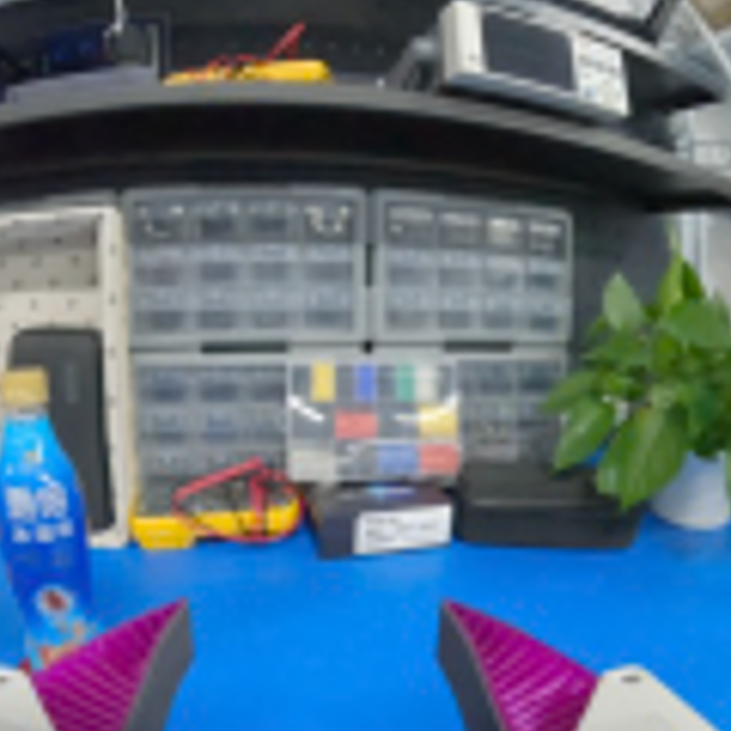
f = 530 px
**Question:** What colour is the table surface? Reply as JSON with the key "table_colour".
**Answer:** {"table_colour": "blue"}

**Question:** What's the camera's distance to point (x=33, y=313)? Use a full sentence.
**Answer:** The estimated depth of point (x=33, y=313) from the camera is 515 millimetres.

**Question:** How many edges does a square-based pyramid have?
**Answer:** Eight edges

**Question:** The shelf @ (x=264, y=106) is how far from the camera? Use a full sentence.
**Answer:** Along the camera's viewing axis, the shelf @ (x=264, y=106) is 451 millimetres out.

**Question:** Compare the depth of the yellow cap @ (x=21, y=386) and the blue table @ (x=307, y=636). Which is farther? Use a full sentence.
**Answer:** Between the yellow cap @ (x=21, y=386) and the blue table @ (x=307, y=636), the more distant from the lens is the blue table.

**Question:** Depth reading at point (x=216, y=447)? Tell me briefly.
**Answer:** The distance between the lens and point (x=216, y=447) is 607 millimetres.

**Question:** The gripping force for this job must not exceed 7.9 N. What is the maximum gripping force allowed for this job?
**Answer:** The maximum gripping force allowed is 7.9 N.

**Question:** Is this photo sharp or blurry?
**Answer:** The photo is blurry, with fine details and small text hard to make out.

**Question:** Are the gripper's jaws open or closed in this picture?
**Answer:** The gripper is open, with a wide gap between its two jaws.

